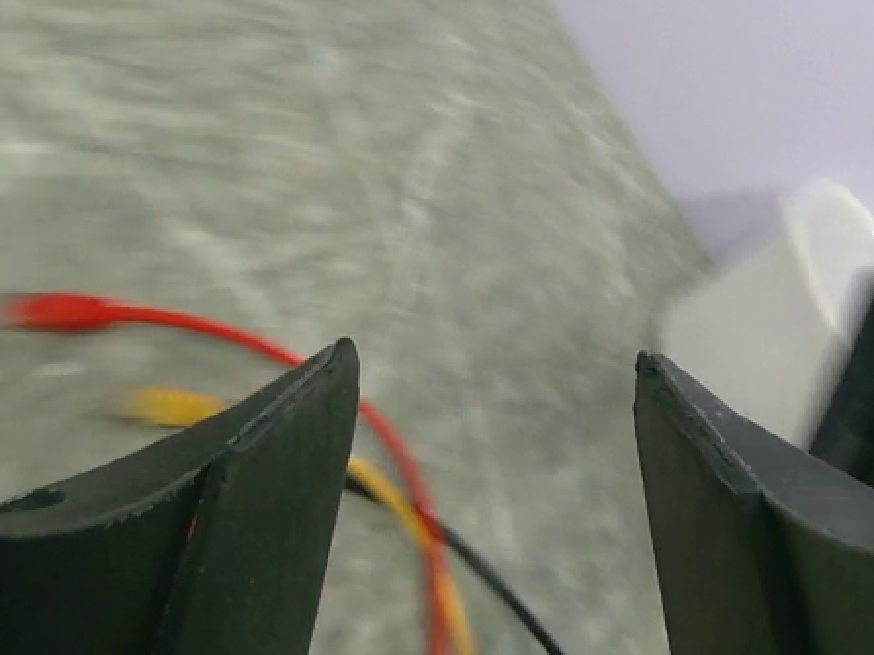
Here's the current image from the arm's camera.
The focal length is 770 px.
the yellow plug seen at (x=169, y=407) depth along approach from the jaw tips:
6.8cm
the red plug seen at (x=69, y=313) depth along approach from the jaw tips:
8.9cm
the red plug seen at (x=69, y=313) sideways distance from gripper:
Left 16.9cm
